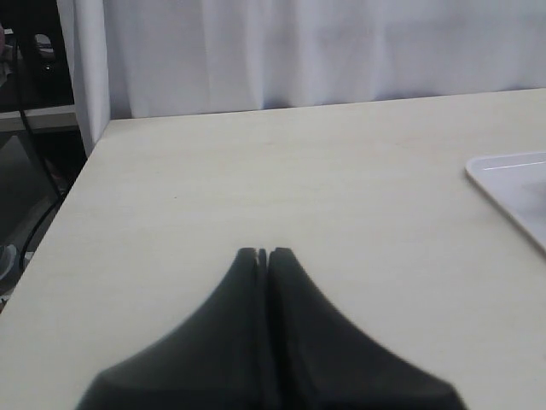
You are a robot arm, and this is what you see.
Depth estimate for the surface at <75, 149>, please. In cm, please. Answer in JSON.
=> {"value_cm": 74.7}
What's the distance to the surface at <159, 15> from the camera position (cm)? Answer in JSON.
=> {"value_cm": 59.8}
Taking the surface at <333, 350> as the closer one, how much farther is the surface at <36, 379> (cm)? Answer in JSON.
=> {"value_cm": 23.6}
Compute the depth of the surface at <414, 260> in camera coordinates. In cm, please. Answer in JSON.
=> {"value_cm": 37.1}
need distance the surface at <414, 260> to the surface at <543, 169>
In cm, please. Answer in JSON.
=> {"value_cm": 22.6}
is the surface at <543, 169> more distant from the lens than the surface at <515, 121>
Answer in JSON.
=> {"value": false}
Estimate, in the real 3D scene, the distance from the surface at <75, 149> to the surface at <333, 350>. In cm, please. Answer in JSON.
=> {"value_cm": 77.1}
